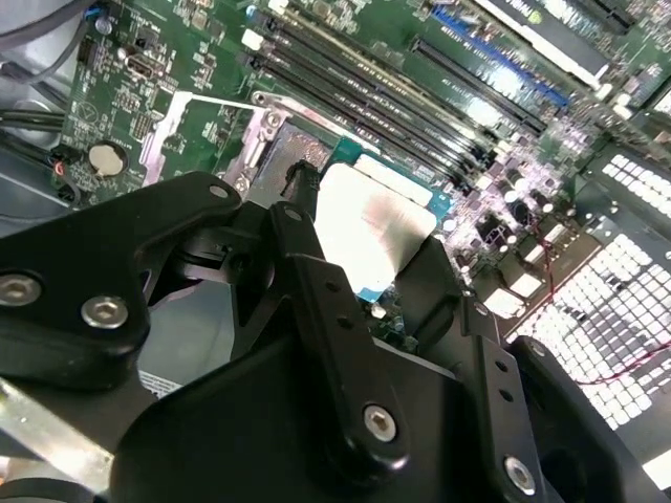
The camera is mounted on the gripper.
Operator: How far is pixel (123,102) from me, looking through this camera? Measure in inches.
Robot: Approx. 9.4 inches
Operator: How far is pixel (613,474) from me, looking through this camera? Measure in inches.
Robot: Approx. 3.3 inches
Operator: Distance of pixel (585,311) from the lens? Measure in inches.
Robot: Approx. 9.2 inches
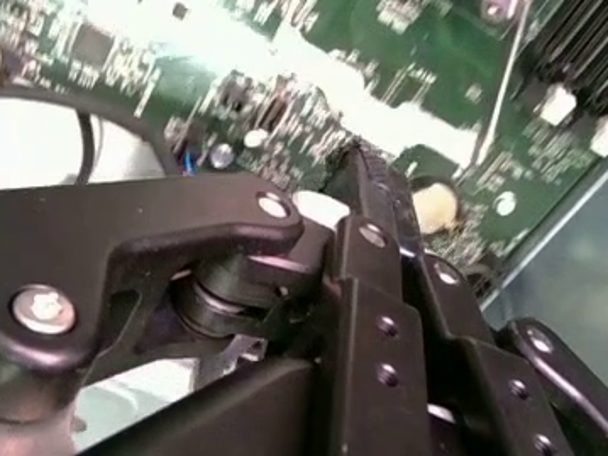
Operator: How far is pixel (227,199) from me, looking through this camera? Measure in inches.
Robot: Approx. 4.5 inches
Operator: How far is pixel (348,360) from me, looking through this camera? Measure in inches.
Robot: Approx. 3.4 inches
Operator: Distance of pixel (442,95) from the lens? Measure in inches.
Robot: Approx. 8.7 inches
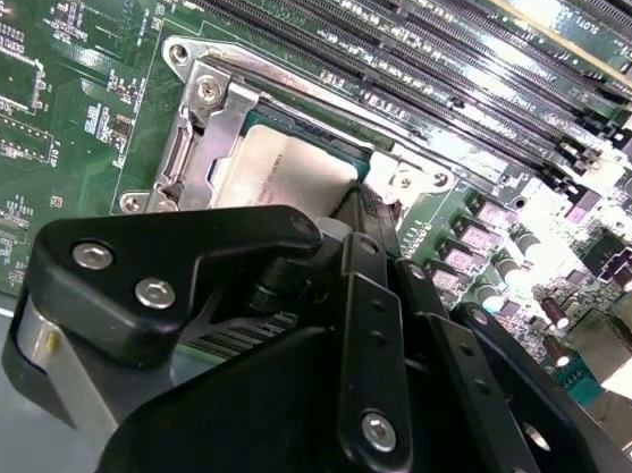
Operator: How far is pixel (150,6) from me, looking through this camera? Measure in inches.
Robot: Approx. 5.2 inches
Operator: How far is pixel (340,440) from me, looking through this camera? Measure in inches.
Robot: Approx. 2.4 inches
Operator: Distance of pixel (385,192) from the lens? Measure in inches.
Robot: Approx. 6.2 inches
